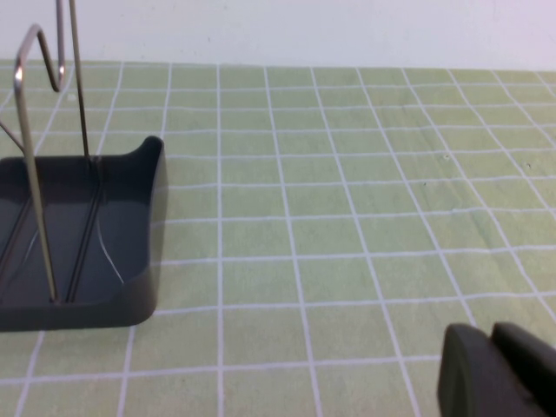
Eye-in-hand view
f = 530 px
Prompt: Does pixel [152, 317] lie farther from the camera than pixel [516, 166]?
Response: No.

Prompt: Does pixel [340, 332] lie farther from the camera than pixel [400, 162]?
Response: No.

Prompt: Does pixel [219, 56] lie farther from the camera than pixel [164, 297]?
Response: Yes.

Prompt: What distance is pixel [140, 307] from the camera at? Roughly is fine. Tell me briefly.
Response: Looks like 31 centimeters.

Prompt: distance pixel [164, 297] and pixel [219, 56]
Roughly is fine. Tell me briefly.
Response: Somewhere around 34 centimeters.

